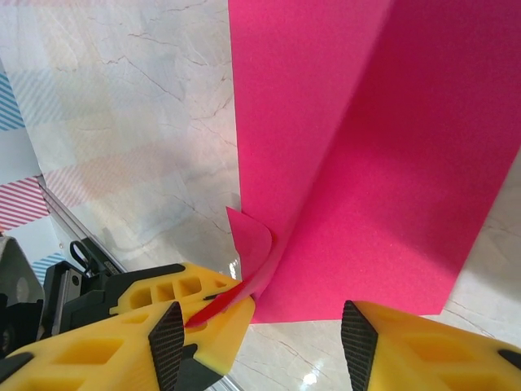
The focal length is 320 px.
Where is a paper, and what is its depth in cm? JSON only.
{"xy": [386, 208], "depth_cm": 10.7}
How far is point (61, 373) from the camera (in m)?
0.057
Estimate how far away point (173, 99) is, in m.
0.175
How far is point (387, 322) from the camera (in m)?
0.073
